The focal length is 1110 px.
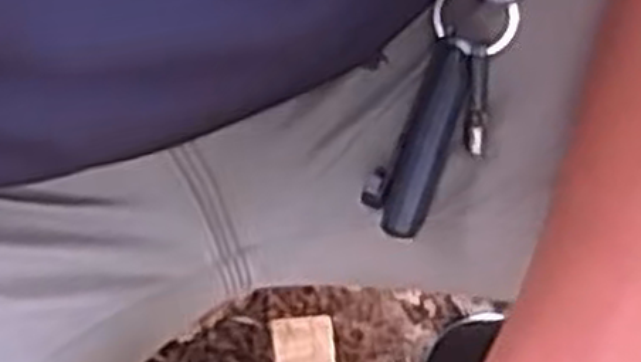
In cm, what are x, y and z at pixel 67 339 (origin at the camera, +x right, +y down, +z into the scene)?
(-8.5, 5.4, 39.7)

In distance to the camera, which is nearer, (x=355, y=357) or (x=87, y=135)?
(x=87, y=135)

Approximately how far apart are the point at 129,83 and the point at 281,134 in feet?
0.332

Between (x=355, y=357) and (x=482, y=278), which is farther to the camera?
(x=355, y=357)

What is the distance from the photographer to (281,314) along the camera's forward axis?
69.8 cm

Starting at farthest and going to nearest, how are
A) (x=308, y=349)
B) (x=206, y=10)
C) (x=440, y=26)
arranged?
(x=308, y=349) → (x=440, y=26) → (x=206, y=10)

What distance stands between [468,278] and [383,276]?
0.033m

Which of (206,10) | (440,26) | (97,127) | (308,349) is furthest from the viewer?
(308,349)

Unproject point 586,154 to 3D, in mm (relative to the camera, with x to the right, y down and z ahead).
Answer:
(76, -7, 314)

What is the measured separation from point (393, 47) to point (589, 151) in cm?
9.7

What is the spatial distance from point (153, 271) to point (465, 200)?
0.371 feet

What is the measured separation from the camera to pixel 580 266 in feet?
1.017

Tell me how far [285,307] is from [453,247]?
1.002 feet

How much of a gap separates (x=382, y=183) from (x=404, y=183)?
0.016m

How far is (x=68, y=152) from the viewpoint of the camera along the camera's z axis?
336 millimetres

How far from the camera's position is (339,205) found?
41.0 cm

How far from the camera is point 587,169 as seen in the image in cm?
31.2

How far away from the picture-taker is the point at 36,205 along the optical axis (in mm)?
385

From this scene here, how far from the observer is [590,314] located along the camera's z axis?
30.8 cm

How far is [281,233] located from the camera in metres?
0.418

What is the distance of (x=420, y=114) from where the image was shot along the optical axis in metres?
0.376

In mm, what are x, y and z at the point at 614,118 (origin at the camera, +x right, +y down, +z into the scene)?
(82, -17, 304)

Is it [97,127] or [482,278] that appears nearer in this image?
[97,127]
